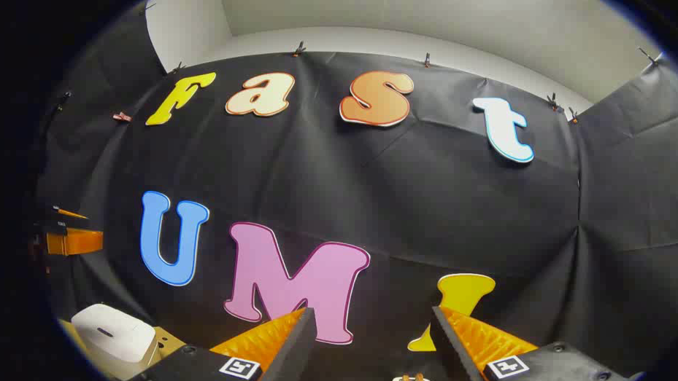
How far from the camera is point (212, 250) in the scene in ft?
1.755

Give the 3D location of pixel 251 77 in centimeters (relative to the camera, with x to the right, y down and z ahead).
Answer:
(-33.2, -47.1, 72.3)

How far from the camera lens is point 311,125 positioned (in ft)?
2.085

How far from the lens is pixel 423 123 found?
613mm

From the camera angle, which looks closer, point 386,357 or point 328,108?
point 386,357

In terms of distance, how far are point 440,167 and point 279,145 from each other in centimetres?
42.7

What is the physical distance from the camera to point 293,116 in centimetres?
64.8

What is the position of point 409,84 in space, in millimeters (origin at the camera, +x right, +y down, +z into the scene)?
(229, -424, 711)

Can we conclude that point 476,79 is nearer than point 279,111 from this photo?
No

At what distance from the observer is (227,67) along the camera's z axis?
0.769 m

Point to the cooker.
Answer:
[114, 337]

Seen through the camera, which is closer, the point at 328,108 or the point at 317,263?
the point at 317,263

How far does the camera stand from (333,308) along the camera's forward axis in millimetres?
482

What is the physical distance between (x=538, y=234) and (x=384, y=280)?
0.446m

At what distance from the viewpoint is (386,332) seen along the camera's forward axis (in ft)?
1.535

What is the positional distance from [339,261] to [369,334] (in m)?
0.234

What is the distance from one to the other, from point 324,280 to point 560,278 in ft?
2.146

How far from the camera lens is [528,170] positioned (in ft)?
1.689
